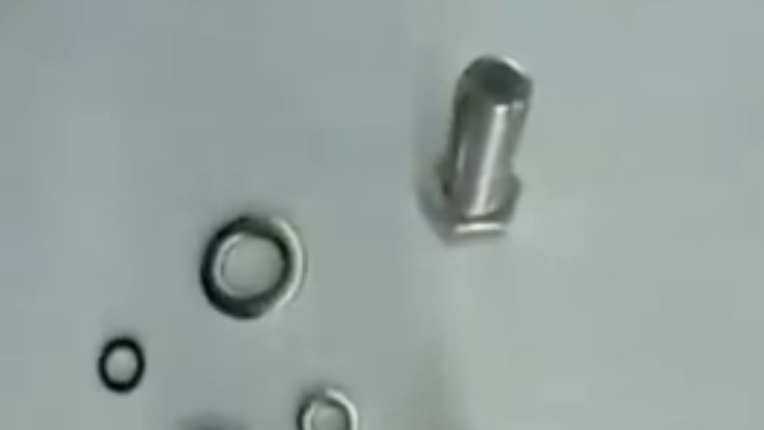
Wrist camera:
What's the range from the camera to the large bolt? 15.9 cm
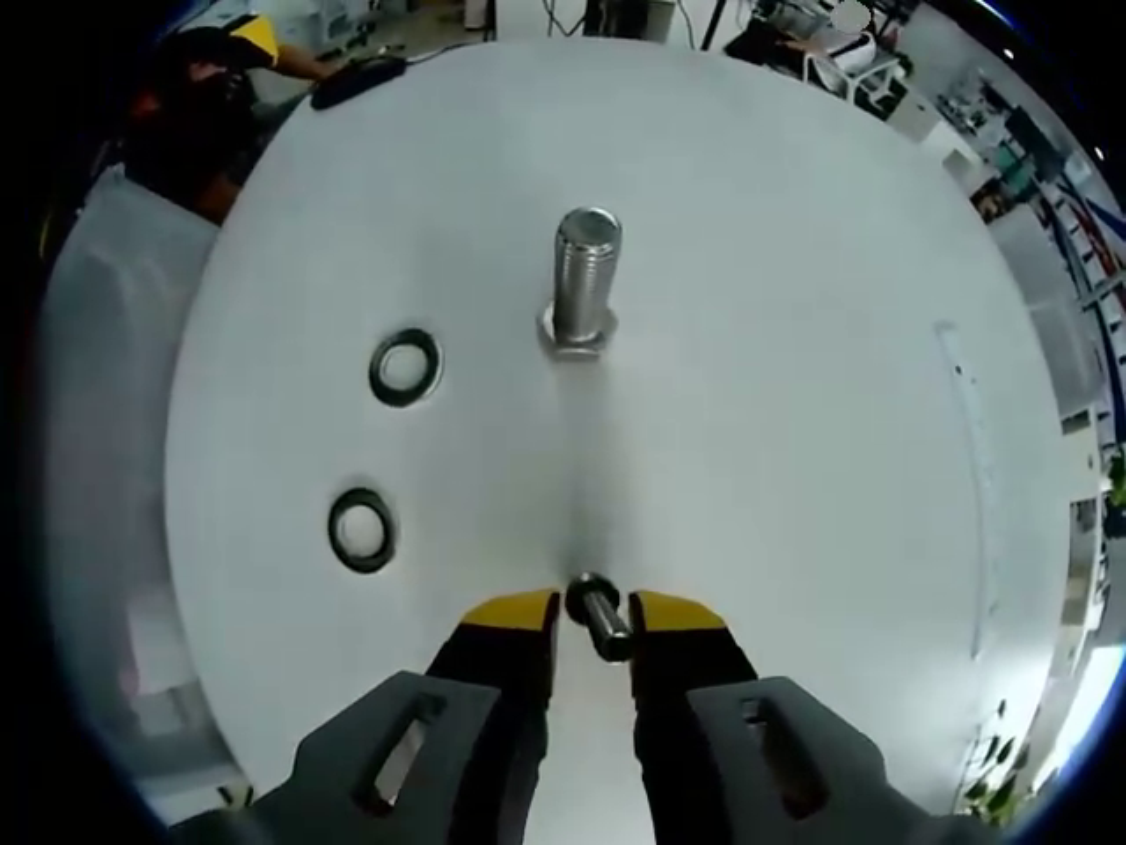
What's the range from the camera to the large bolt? 10.7 cm
